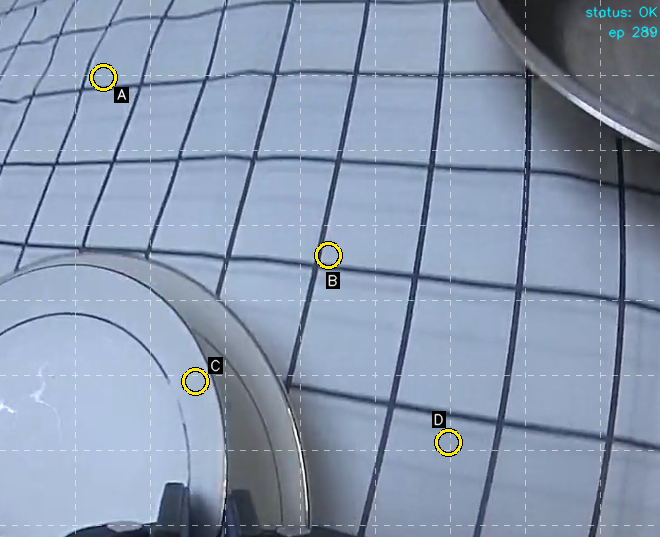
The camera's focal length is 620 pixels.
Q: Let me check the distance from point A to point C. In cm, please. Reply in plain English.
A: They're about 23.4 cm apart.
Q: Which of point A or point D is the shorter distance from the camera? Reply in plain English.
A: The closer one is point D.
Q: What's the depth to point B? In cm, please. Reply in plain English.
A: Maybe 24.5 cm.
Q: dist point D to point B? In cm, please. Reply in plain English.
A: Roughly 8.6 cm.
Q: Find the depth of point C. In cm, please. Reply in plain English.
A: Estimated at 15.8 cm.
